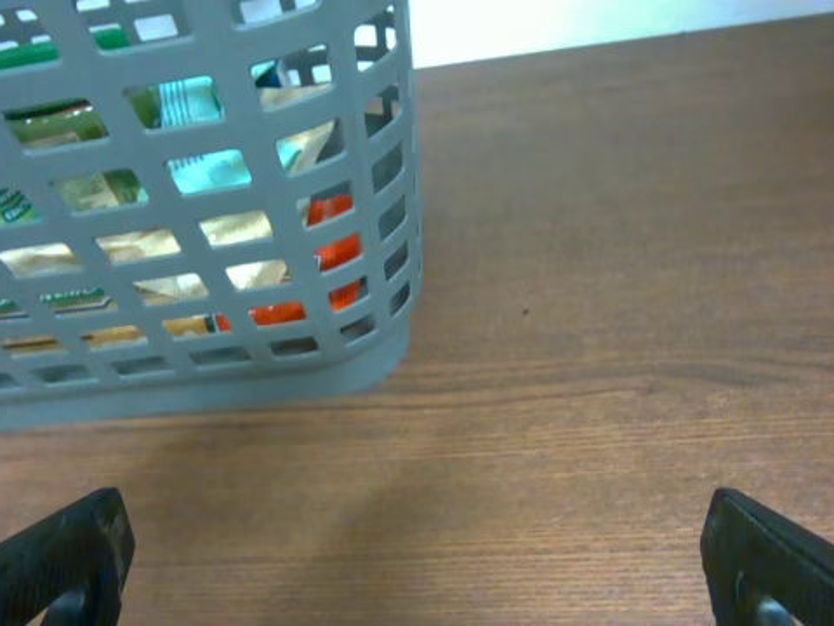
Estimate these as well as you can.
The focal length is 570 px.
Measured only along the gripper's pointing direction, how far away from the fingertips is the basket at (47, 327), in cm? Number only.
13
The basket, left or right of the fingertips, and how much, in cm?
15 to the left
